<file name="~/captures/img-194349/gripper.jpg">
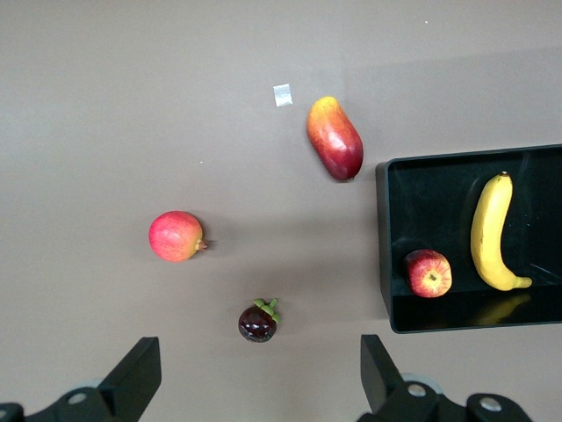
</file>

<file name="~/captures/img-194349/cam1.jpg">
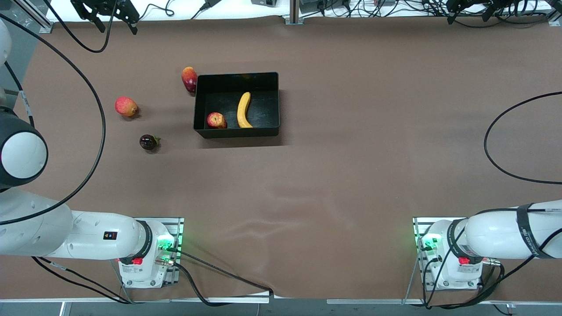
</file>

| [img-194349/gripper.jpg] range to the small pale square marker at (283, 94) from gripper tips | 420 mm. |
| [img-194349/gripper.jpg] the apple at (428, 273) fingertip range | 390 mm. |
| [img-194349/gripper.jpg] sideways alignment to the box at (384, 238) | Right 152 mm. |
